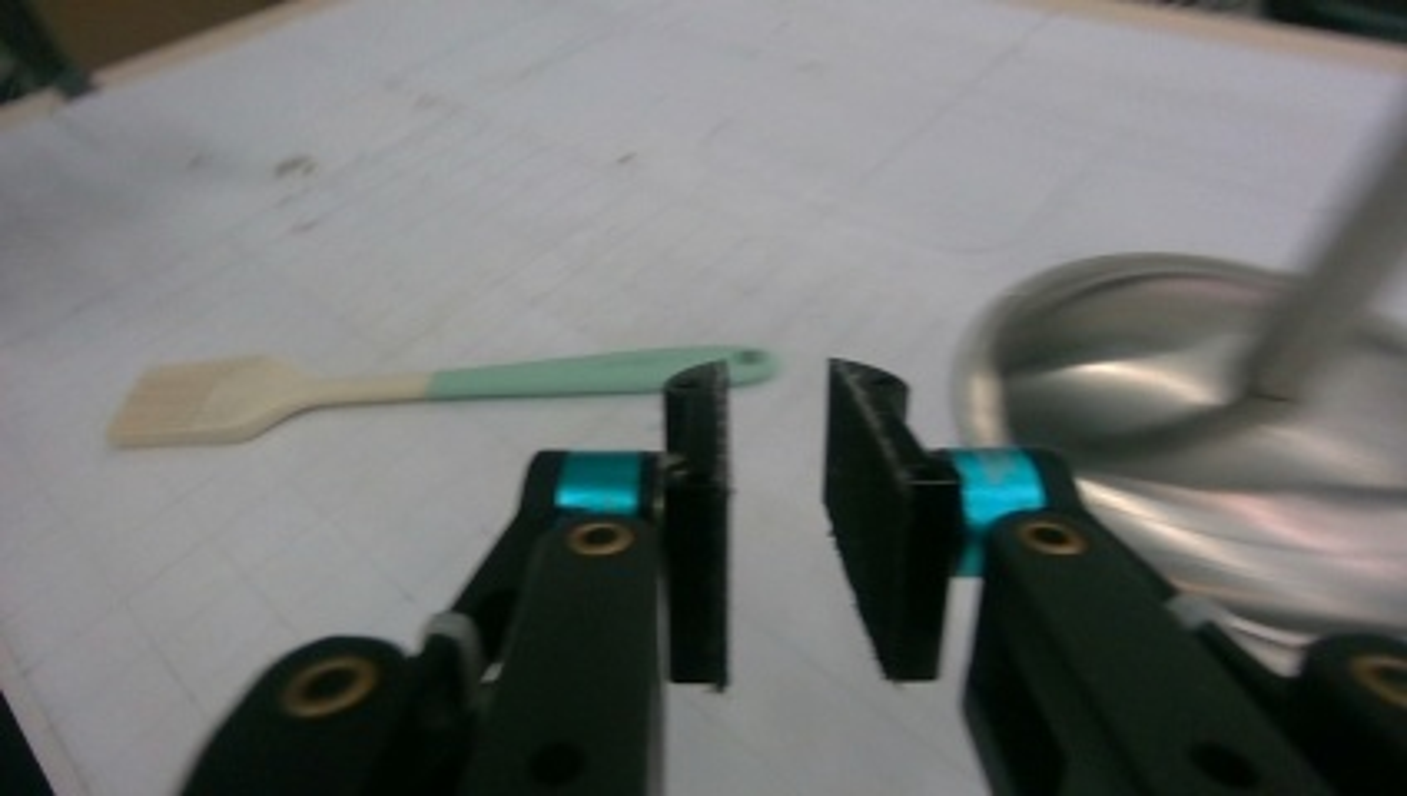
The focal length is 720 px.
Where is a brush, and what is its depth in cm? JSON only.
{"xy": [429, 386], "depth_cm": 22.7}
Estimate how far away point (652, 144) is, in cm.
32.2
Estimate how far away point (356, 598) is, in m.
0.18
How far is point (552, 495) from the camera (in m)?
0.08
